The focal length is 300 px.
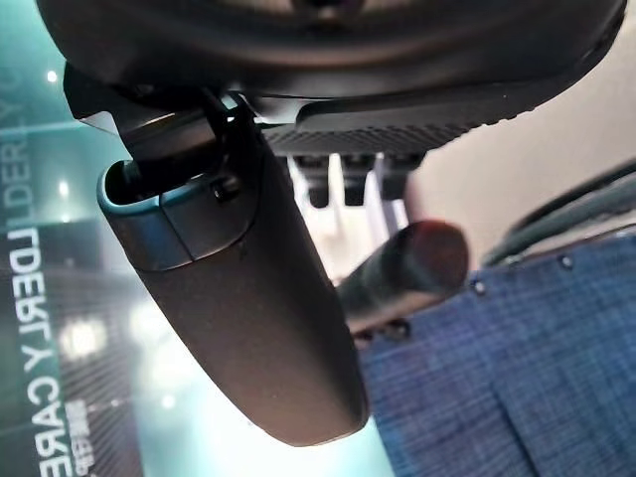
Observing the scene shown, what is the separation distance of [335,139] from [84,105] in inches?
2.08

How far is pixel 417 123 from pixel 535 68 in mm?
21

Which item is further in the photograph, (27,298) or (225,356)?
(27,298)

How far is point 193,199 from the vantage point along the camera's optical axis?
53mm

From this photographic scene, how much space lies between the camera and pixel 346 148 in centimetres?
8.5

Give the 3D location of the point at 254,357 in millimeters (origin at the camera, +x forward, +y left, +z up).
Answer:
(68, 14, -25)

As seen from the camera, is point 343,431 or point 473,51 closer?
point 473,51

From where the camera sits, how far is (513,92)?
0.05 metres

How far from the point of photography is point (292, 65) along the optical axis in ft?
0.15

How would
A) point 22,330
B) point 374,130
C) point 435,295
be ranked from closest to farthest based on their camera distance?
point 374,130
point 435,295
point 22,330

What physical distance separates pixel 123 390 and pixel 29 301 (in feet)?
0.94

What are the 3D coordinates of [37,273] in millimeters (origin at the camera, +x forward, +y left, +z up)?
(668, 629, -54)

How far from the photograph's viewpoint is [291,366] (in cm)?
7.0

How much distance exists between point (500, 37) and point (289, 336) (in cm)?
6.4

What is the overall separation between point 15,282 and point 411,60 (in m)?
0.92

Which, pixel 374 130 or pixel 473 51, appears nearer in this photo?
pixel 473 51

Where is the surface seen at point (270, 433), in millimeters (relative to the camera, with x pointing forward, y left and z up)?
(81, 12, -50)

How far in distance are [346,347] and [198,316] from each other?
1.46 inches

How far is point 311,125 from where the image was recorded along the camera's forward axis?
0.207ft

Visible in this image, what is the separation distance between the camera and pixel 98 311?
698 mm

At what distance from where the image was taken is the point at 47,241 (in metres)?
0.68

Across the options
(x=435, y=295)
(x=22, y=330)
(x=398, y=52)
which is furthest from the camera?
(x=22, y=330)

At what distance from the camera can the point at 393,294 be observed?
119 millimetres
